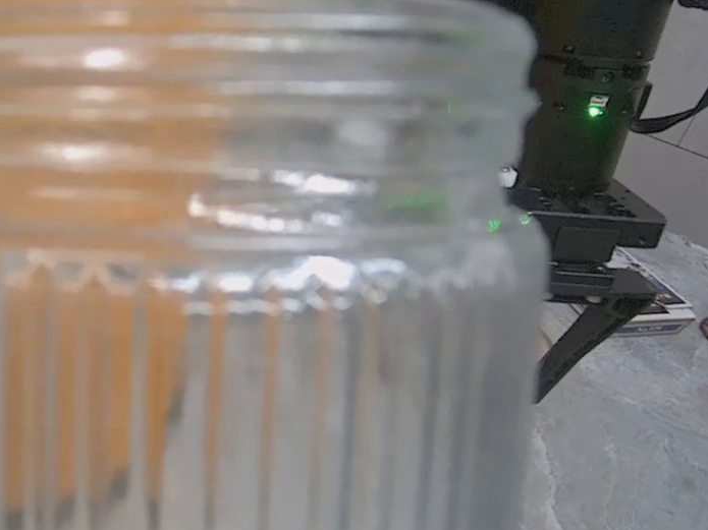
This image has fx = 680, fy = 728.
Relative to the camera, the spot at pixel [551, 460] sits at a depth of 397mm.
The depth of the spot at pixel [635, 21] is 335mm.
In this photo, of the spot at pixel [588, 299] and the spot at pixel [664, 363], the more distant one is the spot at pixel [664, 363].
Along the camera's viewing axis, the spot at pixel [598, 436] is 422mm out.
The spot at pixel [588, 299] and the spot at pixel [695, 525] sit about 112mm from each other.
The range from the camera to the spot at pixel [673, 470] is 420mm.
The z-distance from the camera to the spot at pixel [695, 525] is 395mm.
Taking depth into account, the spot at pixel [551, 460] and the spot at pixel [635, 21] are 201mm apart.
